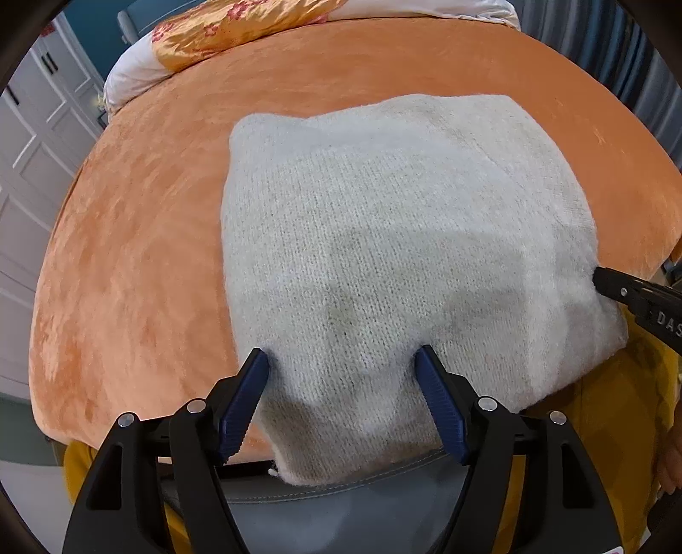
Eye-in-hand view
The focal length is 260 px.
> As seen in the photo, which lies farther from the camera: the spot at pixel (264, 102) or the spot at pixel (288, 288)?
The spot at pixel (264, 102)
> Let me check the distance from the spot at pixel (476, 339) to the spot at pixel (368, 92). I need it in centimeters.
32.4 centimetres
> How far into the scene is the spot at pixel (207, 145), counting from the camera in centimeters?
27.8 centimetres
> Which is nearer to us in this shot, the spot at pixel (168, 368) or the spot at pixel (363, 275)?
The spot at pixel (363, 275)
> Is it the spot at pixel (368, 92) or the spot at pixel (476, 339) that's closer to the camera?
The spot at pixel (476, 339)
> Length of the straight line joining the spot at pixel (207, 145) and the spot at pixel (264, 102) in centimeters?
10.5 centimetres
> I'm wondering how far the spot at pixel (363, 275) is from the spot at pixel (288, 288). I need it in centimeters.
3.5 centimetres
